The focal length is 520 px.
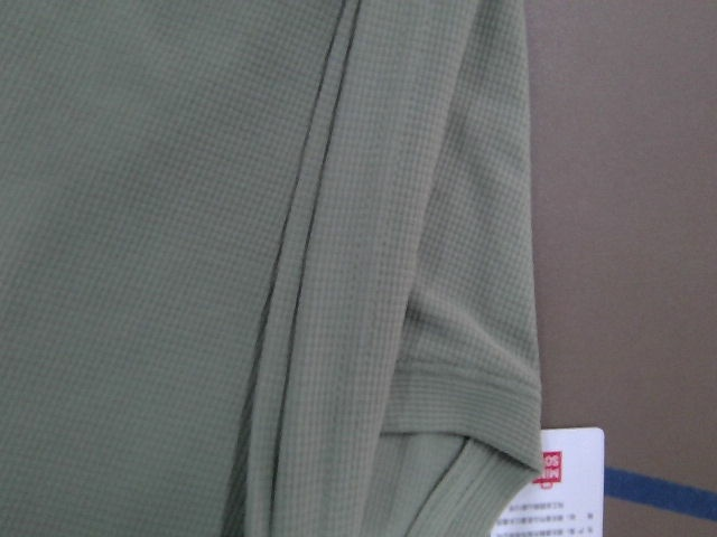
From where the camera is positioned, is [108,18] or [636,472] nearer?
[108,18]

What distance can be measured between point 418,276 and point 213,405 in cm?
7.3

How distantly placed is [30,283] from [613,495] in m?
0.195

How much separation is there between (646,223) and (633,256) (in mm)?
13

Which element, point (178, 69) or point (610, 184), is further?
point (610, 184)

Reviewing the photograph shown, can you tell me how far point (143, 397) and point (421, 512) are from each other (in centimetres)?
9.1

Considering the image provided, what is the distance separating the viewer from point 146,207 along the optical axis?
0.499ft

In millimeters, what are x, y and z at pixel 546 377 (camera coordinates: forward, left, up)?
(175, -63, -37)

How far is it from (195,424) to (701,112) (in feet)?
0.677

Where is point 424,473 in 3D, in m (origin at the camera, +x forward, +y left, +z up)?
(0.163, -0.020, -0.065)

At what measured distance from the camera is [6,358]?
142 mm

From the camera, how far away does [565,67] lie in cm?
18.2

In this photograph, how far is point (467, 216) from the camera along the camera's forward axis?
0.173 metres

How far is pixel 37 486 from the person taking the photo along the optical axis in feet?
0.465

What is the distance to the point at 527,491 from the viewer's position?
0.560 ft

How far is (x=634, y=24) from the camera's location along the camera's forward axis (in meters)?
0.188

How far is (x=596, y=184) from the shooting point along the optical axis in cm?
18.1

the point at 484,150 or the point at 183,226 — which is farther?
the point at 484,150

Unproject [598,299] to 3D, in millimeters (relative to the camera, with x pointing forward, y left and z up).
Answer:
(179, -83, -11)

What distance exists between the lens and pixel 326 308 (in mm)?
159

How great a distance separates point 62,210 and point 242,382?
0.071 m
